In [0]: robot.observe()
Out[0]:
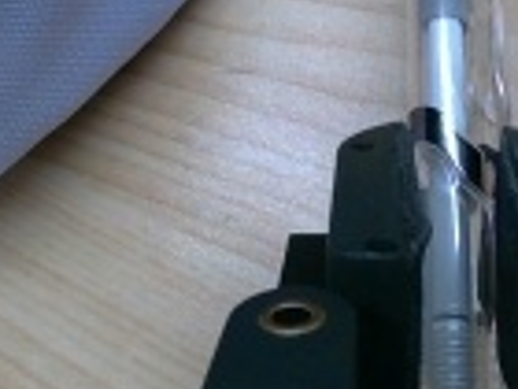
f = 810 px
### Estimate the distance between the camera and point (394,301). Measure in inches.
3.0 inches.

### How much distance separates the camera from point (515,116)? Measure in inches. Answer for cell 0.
5.1 inches.

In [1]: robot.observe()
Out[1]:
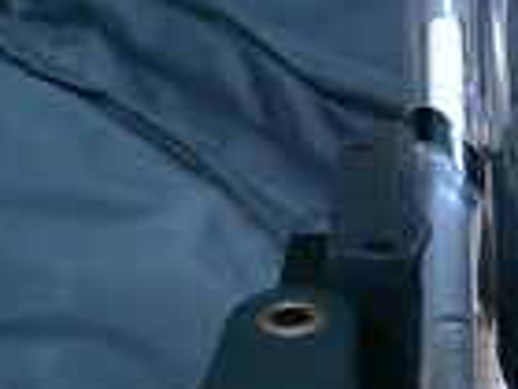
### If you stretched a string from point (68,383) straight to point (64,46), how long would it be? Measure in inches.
4.8 inches.

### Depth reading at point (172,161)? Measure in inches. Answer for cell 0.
5.4 inches.

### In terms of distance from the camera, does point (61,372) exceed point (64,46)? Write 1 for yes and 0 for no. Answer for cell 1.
0

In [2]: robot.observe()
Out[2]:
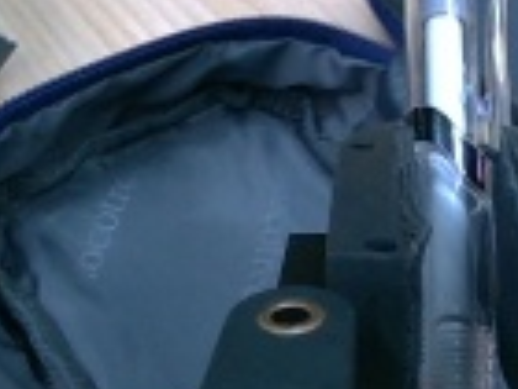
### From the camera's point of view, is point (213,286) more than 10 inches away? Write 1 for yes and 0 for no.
0

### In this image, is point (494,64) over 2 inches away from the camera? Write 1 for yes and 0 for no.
1

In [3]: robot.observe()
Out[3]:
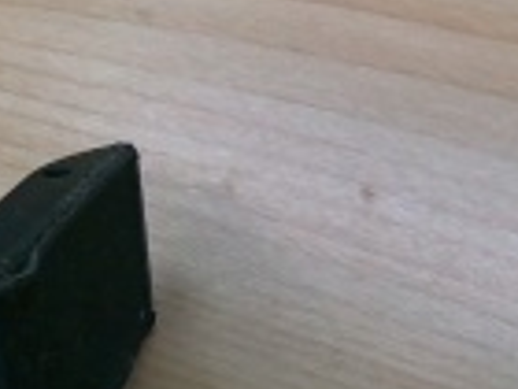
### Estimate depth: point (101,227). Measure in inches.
3.2 inches.

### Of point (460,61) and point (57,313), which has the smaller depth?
Point (57,313).

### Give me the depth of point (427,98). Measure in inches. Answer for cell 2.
4.2 inches.

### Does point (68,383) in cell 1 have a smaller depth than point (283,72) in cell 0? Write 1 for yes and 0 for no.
0

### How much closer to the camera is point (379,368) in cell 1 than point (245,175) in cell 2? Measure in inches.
5.7 inches.

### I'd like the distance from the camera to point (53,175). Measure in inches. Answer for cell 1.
9.8 inches.

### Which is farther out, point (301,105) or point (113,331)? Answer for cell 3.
Point (301,105).

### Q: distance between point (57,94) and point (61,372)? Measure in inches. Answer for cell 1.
3.8 inches.

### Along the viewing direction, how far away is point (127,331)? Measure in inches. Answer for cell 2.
7.8 inches.

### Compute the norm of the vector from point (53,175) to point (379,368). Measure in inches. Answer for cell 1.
7.3 inches.

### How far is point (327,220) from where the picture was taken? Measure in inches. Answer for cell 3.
4.3 inches.

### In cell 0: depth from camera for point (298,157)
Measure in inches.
5.2 inches.

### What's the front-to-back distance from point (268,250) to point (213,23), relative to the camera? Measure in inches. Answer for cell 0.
0.8 inches.

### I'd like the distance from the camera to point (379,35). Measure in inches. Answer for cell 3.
4.7 inches.

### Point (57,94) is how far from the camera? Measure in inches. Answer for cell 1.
10.6 inches.

